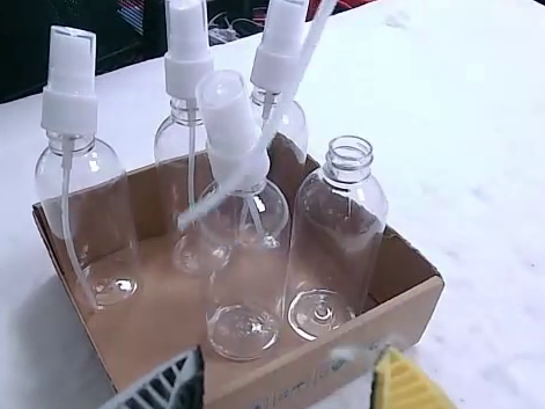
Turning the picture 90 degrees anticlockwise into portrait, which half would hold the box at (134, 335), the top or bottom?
bottom

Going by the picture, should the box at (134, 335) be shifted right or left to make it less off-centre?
right

